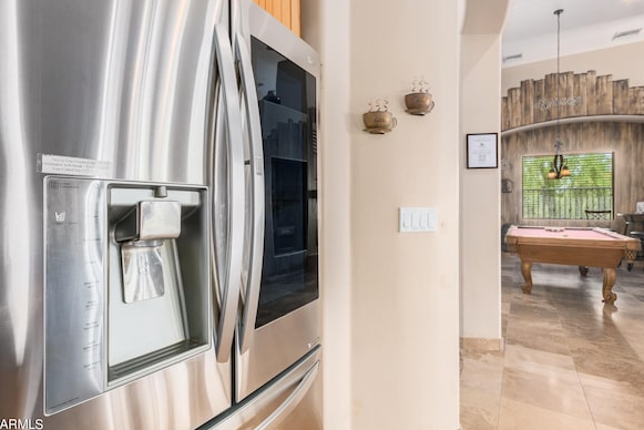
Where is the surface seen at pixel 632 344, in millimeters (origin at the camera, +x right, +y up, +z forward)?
(2867, -1191, 3339)

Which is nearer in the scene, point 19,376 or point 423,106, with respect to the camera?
point 19,376

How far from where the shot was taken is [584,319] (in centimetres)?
404

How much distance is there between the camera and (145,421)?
0.75 m

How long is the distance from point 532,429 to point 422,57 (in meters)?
2.17

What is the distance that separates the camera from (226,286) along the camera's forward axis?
2.94 feet

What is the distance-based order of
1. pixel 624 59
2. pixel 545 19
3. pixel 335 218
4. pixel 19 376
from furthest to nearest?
pixel 624 59 → pixel 545 19 → pixel 335 218 → pixel 19 376

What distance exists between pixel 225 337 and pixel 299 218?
522mm

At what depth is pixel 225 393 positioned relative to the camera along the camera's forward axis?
941 mm

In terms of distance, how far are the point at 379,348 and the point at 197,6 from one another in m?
1.58

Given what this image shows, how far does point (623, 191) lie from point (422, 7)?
28.8 ft

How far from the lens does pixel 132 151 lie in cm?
72

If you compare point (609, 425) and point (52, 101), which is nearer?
point (52, 101)

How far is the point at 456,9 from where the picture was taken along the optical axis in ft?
5.73

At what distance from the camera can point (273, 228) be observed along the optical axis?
1140 millimetres

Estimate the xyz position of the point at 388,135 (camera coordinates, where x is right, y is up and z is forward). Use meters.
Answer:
(0.32, 0.39, 1.74)

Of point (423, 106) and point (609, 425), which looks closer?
point (423, 106)

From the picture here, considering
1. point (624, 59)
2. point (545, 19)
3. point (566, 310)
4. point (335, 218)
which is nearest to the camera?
point (335, 218)

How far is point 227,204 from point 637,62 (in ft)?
30.4

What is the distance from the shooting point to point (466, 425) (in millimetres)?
2148

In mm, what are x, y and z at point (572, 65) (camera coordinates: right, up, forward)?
(5256, 3135, 7476)

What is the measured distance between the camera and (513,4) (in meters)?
5.34

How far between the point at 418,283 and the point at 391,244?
23cm
